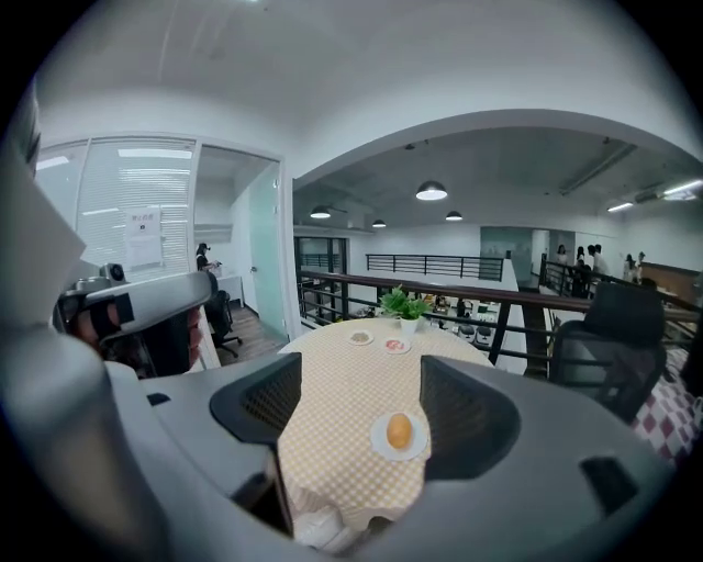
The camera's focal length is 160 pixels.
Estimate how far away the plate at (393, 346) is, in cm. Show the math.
Real size: about 14.1 cm
Edge pixels: (382, 345), (410, 345)
Apparent size = 410 - 382 = 28 px
Depth = focal length * real size / apparent size = 160 * 14.1 / 28 = 80.6 cm
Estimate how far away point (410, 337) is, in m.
0.861
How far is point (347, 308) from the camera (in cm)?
165.9
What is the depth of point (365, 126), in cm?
115.2
